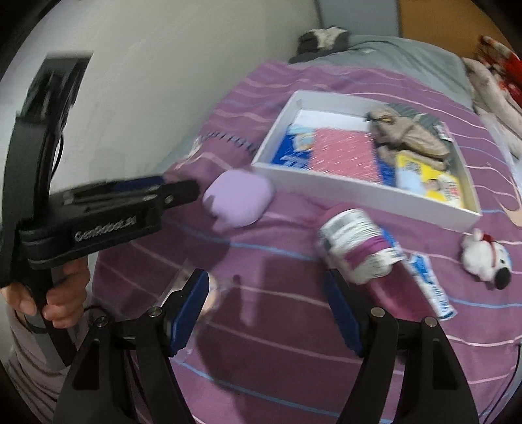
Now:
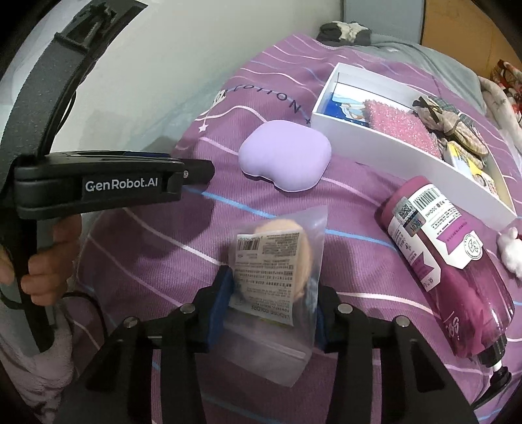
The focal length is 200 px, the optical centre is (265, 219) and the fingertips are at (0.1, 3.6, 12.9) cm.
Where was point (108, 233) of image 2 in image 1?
[115, 257]
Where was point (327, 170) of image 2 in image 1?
[270, 205]
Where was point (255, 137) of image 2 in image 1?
[212, 189]
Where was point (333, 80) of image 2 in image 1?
[288, 113]
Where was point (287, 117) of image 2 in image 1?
[242, 163]
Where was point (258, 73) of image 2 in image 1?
[227, 116]
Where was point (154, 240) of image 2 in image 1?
[151, 260]
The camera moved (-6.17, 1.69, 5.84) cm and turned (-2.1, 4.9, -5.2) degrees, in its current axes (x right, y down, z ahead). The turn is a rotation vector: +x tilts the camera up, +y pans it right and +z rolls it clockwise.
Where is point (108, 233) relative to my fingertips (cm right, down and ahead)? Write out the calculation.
Same point in image 1: (115, 257)
Lens distortion: too large to triangulate
Depth by eye ≈ 12.4 cm
Right of the camera ≈ -12.5 cm
Down from the camera ≈ 1.1 cm
Offset = (right, down, depth) - fingertips = (-12.5, 1.1, 12.4) - (0.1, 3.6, 12.9) = (-12.6, -2.5, -0.5) cm
Is that point where the fingertips would close? no
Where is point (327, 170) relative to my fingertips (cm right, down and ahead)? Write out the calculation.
Same point in image 1: (270, 205)
Lens distortion: small
Without the rotation = (270, 205) rotated by (2.1, -4.9, 5.2) degrees = (254, 197)
Shift in x = 254 - 327 = -73 px
Pixels from centre = 254 - 265 = -11 px
Depth = (focal length · move right - pixels from centre · move ahead) / shift = (200 · (-6.17) - (-11) · 5.84) / (-73) = (-1234 - (-64.24)) / (-73) = -1169.76 / (-73) = 16.0 cm
Right of the camera ≈ 5.3 cm
Down from the camera ≈ -4.1 cm
Offset = (right, down, depth) - fingertips = (5.3, -4.1, 16.0) - (0.1, 3.6, 12.9) = (5.2, -7.7, 3.1) cm
Is that point where the fingertips would close? no
